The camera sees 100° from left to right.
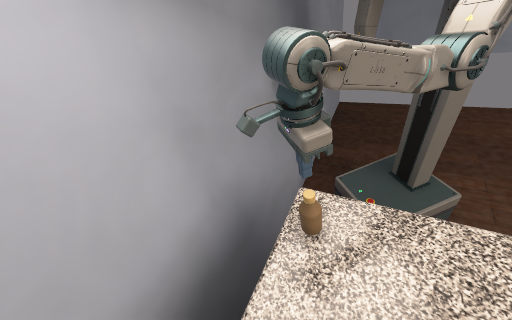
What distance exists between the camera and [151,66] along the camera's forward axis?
48.9 centimetres

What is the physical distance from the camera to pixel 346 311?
0.405 meters

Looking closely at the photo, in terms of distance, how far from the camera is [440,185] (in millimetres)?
1255

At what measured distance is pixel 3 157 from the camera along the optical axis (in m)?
0.316

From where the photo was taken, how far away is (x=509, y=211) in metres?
1.318

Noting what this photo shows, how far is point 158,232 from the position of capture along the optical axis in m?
0.583

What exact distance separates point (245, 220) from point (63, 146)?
0.762 metres

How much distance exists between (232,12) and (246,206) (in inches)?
29.60

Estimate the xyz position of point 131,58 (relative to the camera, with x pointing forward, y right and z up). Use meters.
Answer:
(0.448, -0.258, 0.210)

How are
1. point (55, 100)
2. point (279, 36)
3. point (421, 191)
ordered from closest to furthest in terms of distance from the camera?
point (279, 36) → point (55, 100) → point (421, 191)

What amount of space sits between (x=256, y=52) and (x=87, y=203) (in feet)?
2.449

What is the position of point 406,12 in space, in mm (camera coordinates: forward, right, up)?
(2845, 1979, 1939)

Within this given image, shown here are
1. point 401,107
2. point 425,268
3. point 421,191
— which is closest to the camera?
point 425,268

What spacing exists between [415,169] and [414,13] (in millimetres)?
2813

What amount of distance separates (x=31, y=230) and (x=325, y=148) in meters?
0.492

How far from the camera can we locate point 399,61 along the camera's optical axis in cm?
32.8

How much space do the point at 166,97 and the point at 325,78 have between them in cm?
40.2

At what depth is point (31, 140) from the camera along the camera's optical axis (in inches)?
13.32

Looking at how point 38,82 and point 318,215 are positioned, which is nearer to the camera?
point 38,82

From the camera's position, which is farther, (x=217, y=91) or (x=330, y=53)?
(x=217, y=91)

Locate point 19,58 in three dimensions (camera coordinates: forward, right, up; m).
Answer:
(0.313, -0.342, 0.147)

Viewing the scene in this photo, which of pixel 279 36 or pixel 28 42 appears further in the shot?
pixel 28 42

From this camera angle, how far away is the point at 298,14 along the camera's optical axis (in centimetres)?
114.9
